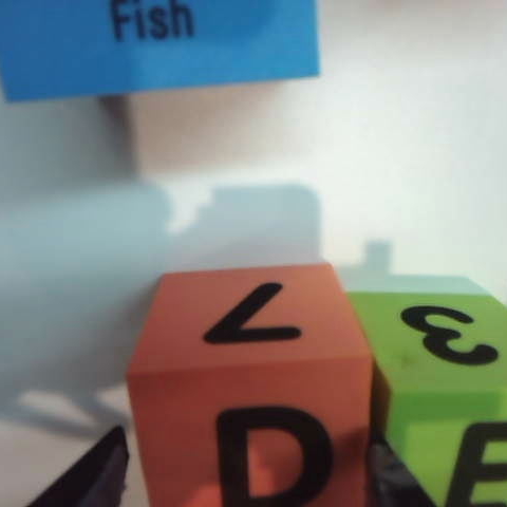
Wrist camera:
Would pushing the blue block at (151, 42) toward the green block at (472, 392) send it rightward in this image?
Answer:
Yes.
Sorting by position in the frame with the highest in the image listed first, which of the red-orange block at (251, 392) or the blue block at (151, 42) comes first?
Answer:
The blue block.
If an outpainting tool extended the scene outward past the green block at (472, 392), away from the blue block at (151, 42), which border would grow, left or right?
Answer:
Right.
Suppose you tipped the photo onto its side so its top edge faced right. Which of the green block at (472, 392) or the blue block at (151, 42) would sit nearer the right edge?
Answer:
The blue block.
